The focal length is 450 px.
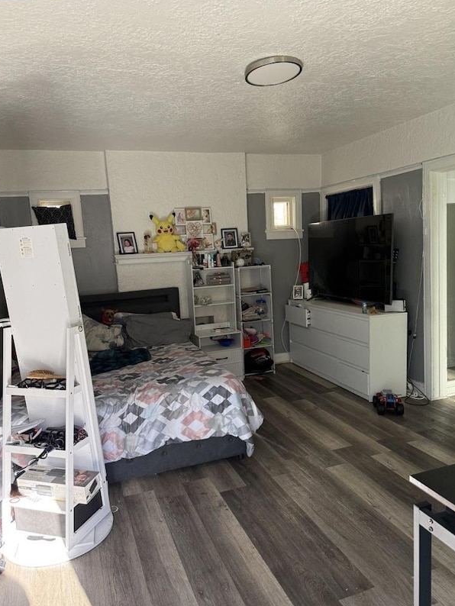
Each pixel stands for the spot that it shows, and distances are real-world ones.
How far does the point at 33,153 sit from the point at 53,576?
3.81 meters

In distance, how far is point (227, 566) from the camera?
7.01ft

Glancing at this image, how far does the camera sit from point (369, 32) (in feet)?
7.50

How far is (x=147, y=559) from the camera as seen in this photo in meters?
2.22

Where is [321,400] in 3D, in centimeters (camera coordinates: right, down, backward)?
(91, 94, -433)

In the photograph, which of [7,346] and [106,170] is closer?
[7,346]

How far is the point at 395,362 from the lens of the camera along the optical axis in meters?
4.18

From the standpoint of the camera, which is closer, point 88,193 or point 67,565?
point 67,565

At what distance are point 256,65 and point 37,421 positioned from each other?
2.29 m

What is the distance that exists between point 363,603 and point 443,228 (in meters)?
3.17

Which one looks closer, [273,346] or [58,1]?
[58,1]

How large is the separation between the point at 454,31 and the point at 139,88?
1.82 m

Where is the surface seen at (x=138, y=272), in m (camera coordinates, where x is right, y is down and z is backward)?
(-0.97, -0.34, -4.95)

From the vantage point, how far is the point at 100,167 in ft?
15.5

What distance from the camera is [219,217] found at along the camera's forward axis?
5.22 m

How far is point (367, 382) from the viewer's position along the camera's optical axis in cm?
417

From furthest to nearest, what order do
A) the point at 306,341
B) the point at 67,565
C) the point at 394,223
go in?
the point at 306,341, the point at 394,223, the point at 67,565

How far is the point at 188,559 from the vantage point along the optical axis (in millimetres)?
2203

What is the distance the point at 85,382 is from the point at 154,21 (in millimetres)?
1799

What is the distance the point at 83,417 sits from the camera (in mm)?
2484

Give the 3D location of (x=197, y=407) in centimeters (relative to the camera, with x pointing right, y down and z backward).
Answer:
(-20, 70, -298)

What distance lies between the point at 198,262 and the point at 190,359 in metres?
1.69

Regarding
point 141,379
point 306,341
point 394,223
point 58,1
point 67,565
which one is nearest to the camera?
point 58,1
